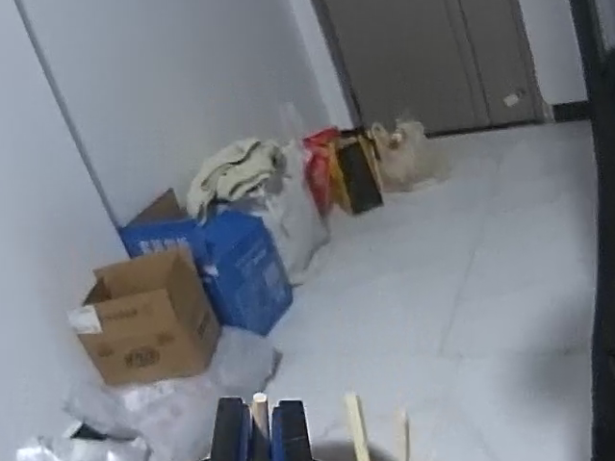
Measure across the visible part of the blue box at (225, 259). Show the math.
Physical size ≈ 46.3 cm
Edges: (151, 205), (288, 306)
Apparent size = √((288 - 151)² + (306 - 205)²) = 170 px
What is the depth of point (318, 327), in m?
1.500
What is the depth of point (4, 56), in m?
1.204
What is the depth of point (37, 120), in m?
1.285
